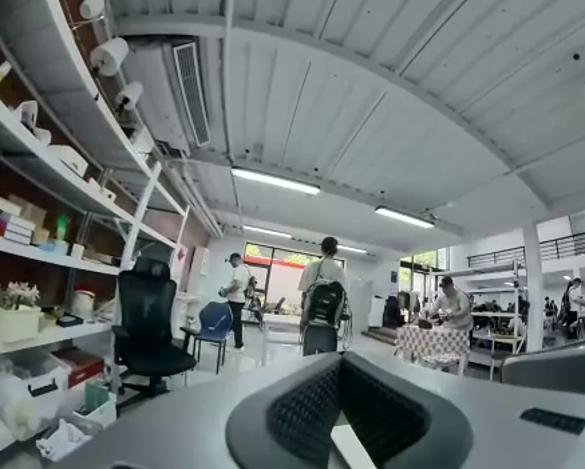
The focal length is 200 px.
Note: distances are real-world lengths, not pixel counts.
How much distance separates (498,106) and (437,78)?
0.709 meters

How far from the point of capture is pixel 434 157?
82.64 inches

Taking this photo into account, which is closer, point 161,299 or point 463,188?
point 161,299

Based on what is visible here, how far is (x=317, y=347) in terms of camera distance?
1567 millimetres

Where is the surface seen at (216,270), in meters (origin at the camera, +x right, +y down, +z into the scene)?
(-1.977, 0.877, 5.166)

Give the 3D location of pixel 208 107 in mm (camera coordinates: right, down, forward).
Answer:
(-1043, -1493, 2231)

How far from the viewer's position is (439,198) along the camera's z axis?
9.371 feet

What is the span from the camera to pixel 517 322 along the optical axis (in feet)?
5.450

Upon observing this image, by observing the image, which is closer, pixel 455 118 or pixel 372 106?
pixel 455 118

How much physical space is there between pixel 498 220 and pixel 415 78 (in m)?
3.487

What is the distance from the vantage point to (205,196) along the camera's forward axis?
4.689 meters

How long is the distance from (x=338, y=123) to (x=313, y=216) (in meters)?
2.611

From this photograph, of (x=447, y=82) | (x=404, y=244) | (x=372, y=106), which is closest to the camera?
(x=447, y=82)

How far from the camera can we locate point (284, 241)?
5.392 meters

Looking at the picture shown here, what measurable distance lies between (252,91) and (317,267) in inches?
76.20

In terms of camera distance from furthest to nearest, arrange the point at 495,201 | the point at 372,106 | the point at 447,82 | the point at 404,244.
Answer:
the point at 404,244
the point at 495,201
the point at 372,106
the point at 447,82

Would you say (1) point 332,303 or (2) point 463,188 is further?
(2) point 463,188

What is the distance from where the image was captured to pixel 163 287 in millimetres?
1698

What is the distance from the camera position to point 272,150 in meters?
2.833

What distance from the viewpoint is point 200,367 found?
2185 mm

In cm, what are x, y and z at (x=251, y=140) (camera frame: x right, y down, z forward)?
(-58.9, -127.5, 270.0)

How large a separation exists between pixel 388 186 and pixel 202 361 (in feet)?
12.394

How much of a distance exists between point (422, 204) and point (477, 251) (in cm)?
325.2
